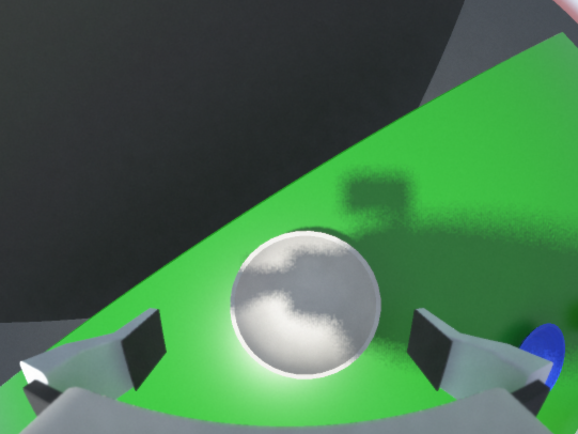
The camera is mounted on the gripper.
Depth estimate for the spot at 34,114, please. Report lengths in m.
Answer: The camera is 0.202 metres from the spot at 34,114.
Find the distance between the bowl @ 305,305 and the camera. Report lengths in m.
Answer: It's roughly 0.183 metres from the lens.
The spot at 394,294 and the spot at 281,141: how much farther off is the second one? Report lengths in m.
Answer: Around 0.450 metres, I think.
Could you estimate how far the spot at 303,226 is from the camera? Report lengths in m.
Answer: That's 0.201 metres.
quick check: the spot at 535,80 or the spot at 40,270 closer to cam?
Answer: The spot at 535,80 sits closer.
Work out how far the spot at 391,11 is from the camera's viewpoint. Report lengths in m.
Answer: I'd say 0.382 metres.
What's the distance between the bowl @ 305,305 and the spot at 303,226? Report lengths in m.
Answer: Approximately 0.059 metres.
